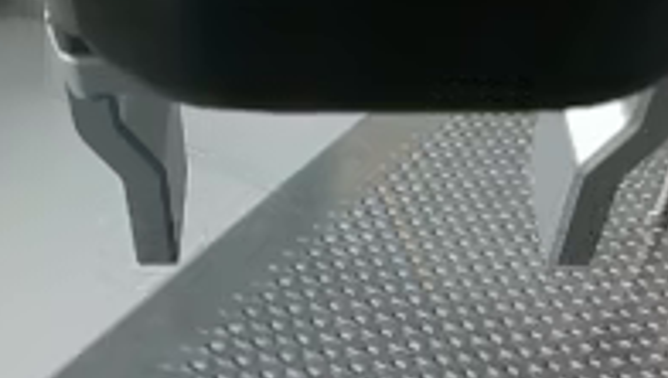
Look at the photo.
**Question:** Tell me the distance between the camera and the point at 492,315.
**Answer:** 70.3 cm.

**Question:** hey which is further back, the point at 393,260 or the point at 83,257
**Answer:** The point at 83,257.

**Question:** Out of the point at 5,131 and the point at 570,376, which is closer in?
**Answer:** The point at 570,376.

**Question:** Give me the range from the camera to the point at 434,352.
**Answer:** 66.8 cm.

**Question:** So is the point at 342,250 further from the camera than 180 cm, would you say? (Y/N)
**Answer:** N.

**Question:** how far apart the point at 570,376 and the point at 434,352
**Answer:** 8.7 cm.

**Question:** For the log: distance between the point at 83,257 and the point at 342,250?
**Answer:** 104.5 cm.

